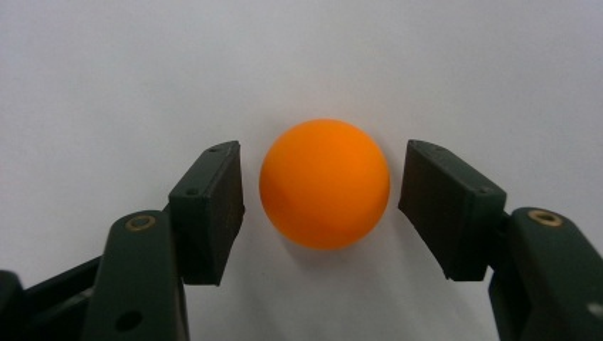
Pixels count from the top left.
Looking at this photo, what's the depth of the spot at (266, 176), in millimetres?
86
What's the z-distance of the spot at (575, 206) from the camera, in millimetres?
113
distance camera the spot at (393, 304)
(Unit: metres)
0.114
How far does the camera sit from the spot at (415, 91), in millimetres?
116
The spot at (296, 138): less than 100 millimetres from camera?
yes
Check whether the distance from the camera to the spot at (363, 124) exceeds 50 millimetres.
yes
